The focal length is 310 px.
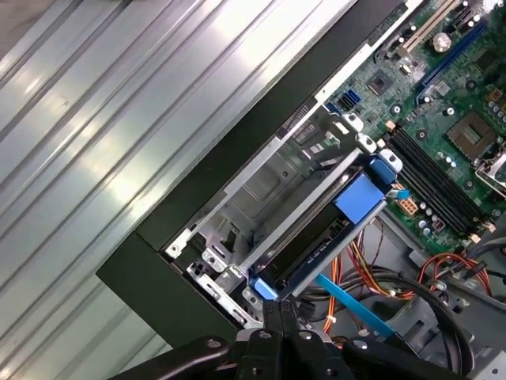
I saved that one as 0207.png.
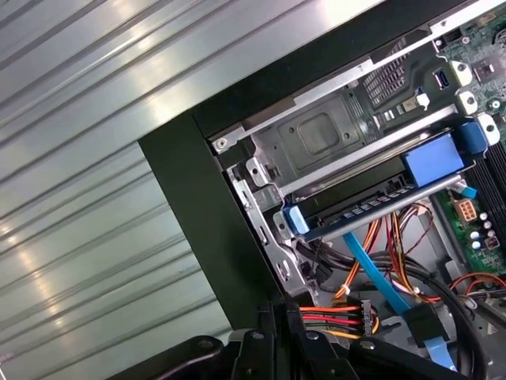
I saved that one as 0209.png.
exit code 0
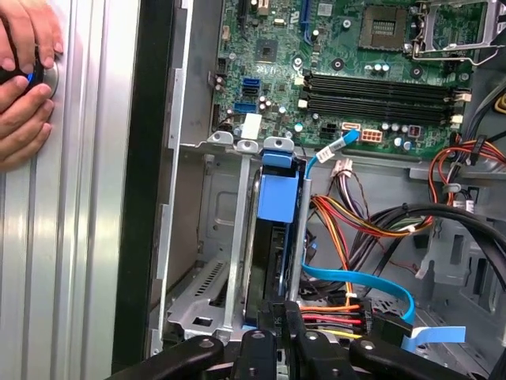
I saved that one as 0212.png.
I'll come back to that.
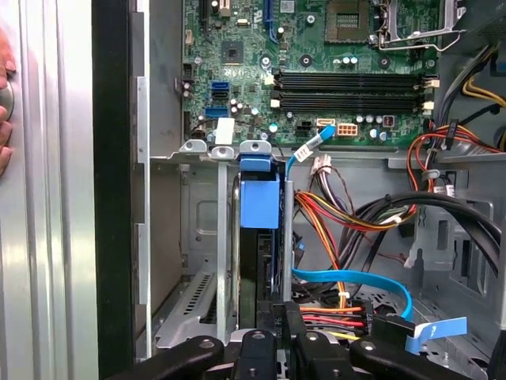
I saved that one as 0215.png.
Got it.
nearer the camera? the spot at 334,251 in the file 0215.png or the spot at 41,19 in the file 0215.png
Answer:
the spot at 334,251 in the file 0215.png
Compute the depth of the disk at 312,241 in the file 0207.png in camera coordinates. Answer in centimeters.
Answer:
20.1 centimetres
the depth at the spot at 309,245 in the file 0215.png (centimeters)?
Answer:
33.0 centimetres
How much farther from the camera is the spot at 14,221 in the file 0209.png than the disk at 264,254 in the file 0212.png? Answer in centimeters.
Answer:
19.7 centimetres
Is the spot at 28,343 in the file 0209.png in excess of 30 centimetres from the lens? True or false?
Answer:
true
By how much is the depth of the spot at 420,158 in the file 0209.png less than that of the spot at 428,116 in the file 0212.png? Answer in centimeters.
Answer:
12.3 centimetres
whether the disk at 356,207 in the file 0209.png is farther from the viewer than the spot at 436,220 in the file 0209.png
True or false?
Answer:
false
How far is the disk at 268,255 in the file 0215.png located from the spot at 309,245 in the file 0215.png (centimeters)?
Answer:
16.0 centimetres
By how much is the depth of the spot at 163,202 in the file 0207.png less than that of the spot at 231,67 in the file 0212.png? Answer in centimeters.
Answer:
14.0 centimetres
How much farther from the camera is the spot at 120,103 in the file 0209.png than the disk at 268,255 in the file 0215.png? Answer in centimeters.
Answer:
17.8 centimetres
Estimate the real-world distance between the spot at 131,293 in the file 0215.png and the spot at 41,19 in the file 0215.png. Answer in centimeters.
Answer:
33.0 centimetres
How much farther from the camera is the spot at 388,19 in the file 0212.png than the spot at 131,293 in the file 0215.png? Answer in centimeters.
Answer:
13.4 centimetres
